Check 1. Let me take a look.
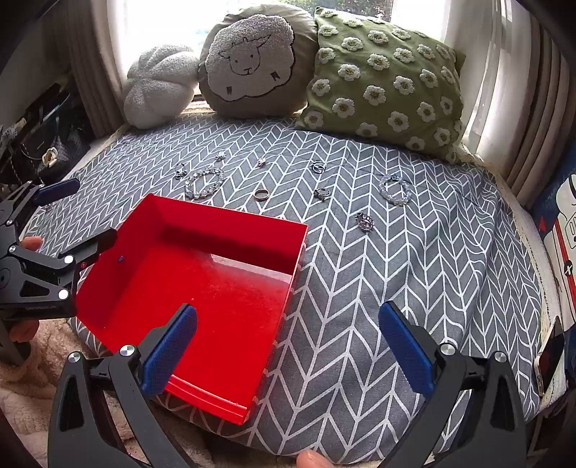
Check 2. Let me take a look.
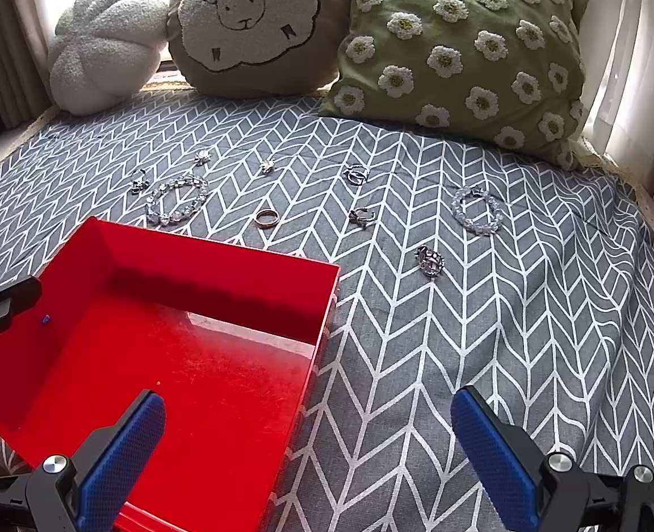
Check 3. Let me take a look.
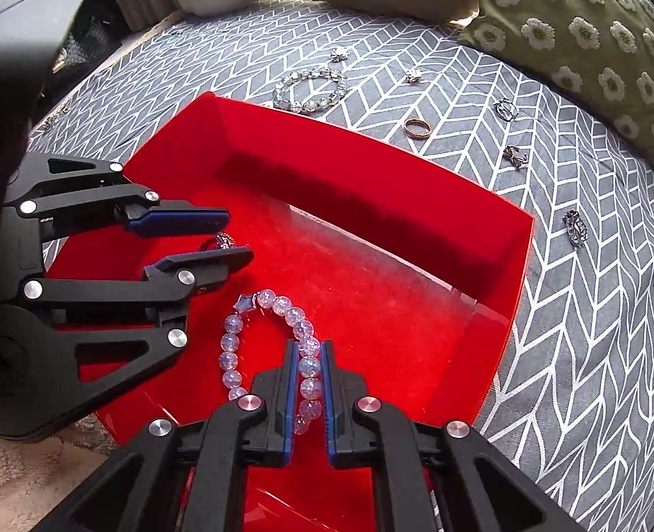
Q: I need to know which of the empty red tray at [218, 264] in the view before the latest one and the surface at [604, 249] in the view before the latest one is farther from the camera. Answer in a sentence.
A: The surface at [604, 249] in the view before the latest one is the more distant one.
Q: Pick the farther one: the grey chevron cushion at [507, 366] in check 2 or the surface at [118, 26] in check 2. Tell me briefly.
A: That would be the surface at [118, 26] in check 2.
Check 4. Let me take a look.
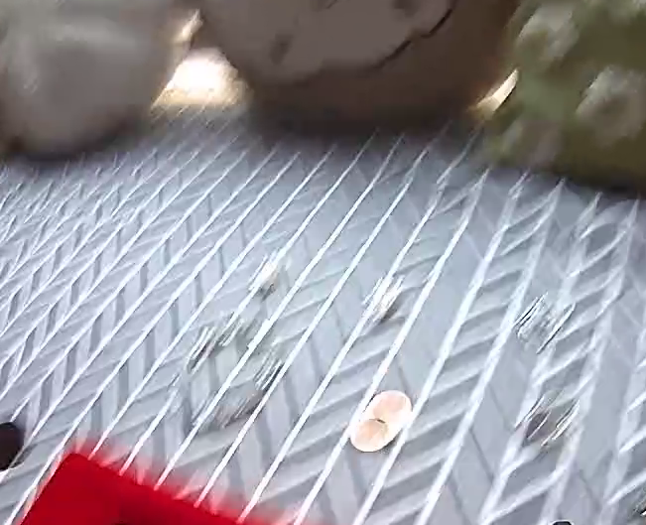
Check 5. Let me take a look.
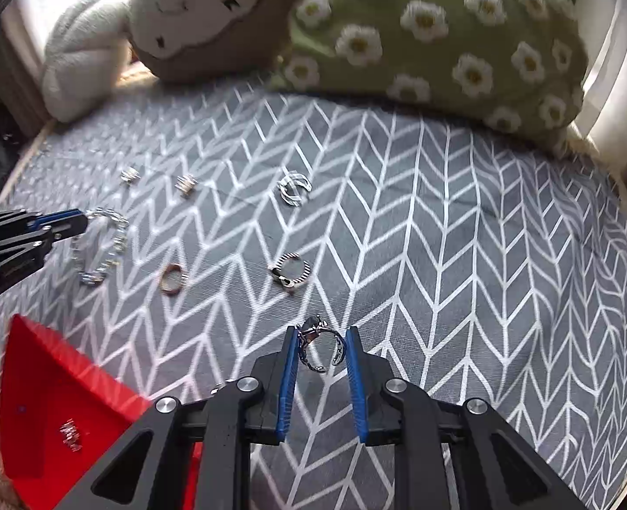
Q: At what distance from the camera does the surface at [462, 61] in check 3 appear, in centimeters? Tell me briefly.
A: Depth: 25.7 centimetres.
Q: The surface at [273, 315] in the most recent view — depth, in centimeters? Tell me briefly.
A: Depth: 16.3 centimetres.
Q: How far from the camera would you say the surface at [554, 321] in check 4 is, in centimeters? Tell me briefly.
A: Roughly 33.6 centimetres.
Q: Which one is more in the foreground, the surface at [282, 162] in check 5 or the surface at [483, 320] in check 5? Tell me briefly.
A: I'd say the surface at [483, 320] in check 5.
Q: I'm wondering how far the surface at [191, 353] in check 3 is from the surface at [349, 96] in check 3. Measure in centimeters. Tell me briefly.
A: That's roughly 23.4 centimetres.
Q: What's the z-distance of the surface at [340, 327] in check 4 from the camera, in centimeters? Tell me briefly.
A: Close to 36.8 centimetres.
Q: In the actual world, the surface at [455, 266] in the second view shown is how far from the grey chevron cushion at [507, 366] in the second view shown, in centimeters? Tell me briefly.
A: I'd say 9.8 centimetres.
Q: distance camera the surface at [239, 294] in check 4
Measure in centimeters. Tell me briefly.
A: Looks like 41.1 centimetres.
